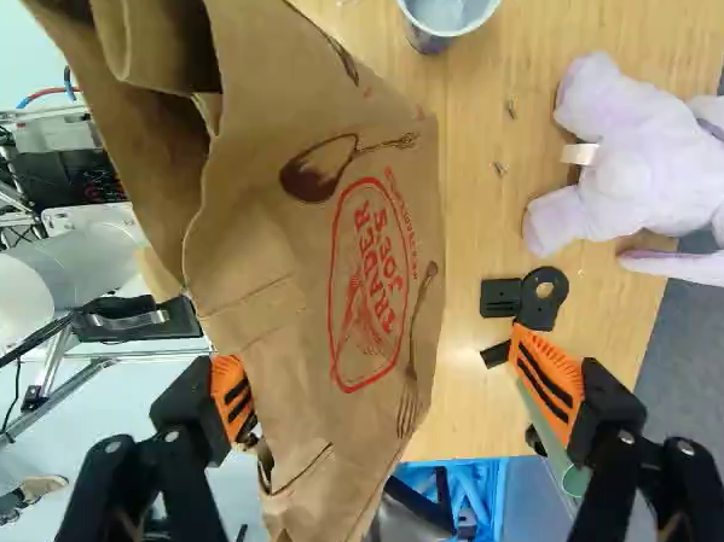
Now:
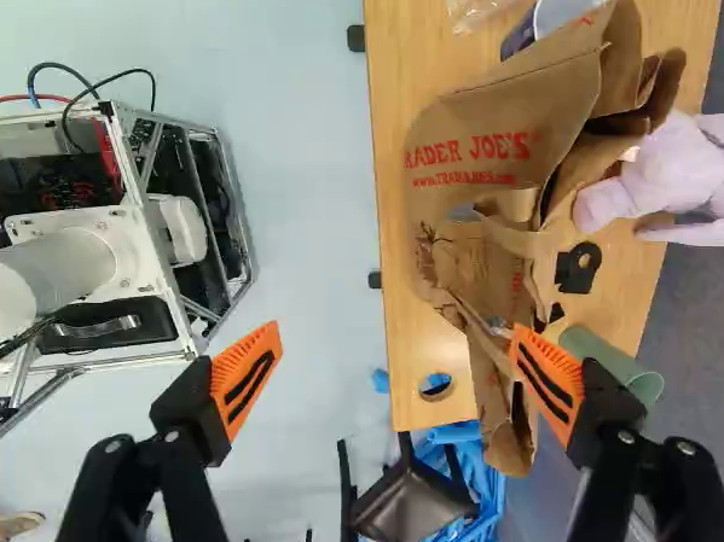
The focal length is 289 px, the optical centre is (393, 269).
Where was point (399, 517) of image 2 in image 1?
[374, 539]
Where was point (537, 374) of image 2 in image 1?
on the gripper
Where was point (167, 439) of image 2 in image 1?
on the gripper
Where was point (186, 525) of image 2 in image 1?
on the gripper
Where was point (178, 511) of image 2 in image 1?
on the gripper
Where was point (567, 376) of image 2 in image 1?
on the gripper
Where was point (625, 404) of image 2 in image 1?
on the gripper
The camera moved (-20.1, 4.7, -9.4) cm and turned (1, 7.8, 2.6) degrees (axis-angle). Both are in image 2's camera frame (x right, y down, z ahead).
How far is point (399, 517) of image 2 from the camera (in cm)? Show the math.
In image 1: (374, 539)
Lens distortion: small
Without the rotation = (374, 539) rotated by (-1, -7.8, -2.6) degrees = (346, 554)
Disparity in x = 346 - 399 = -53 px
Pixels from centre = 346 - 393 = -47 px
Depth = (focal length * move right - pixels from centre * move ahead) / disparity = (289 * (-20.1) - (-47) * (-9.4)) / (-53) = (-5808.9 - 441.8) / (-53) = -6250.7 / (-53) = 117.9 cm
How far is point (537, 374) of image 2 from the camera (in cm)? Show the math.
In image 1: it moves with the camera, so can't triangulate
Estimated depth ~ 11.1 cm
